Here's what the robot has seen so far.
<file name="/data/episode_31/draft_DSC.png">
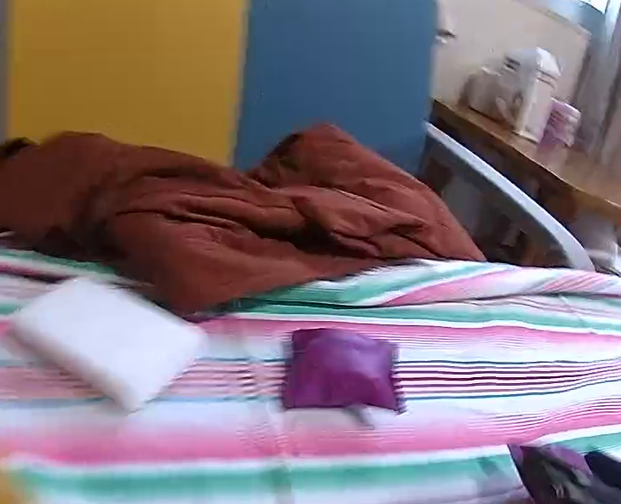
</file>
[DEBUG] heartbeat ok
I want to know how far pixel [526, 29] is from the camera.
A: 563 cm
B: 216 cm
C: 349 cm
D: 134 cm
D
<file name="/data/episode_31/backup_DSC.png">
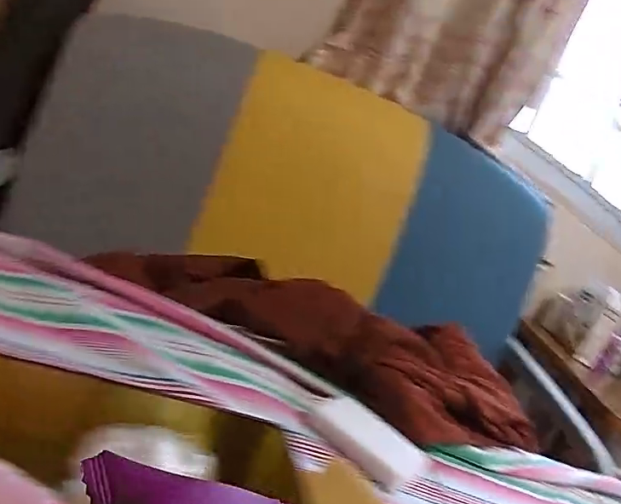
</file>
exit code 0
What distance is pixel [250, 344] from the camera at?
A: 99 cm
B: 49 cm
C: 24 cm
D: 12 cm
B
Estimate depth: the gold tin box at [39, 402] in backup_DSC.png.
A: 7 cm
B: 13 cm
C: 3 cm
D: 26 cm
D
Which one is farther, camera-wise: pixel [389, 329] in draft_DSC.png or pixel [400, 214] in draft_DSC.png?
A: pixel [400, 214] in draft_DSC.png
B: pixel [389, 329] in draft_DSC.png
A
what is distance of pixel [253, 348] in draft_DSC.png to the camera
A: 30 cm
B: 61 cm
A
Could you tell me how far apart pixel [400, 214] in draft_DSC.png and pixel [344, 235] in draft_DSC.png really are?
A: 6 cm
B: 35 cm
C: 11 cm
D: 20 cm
A
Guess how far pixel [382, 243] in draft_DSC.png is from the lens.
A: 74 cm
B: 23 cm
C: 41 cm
C
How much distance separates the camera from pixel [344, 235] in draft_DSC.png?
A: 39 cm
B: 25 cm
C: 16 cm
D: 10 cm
A
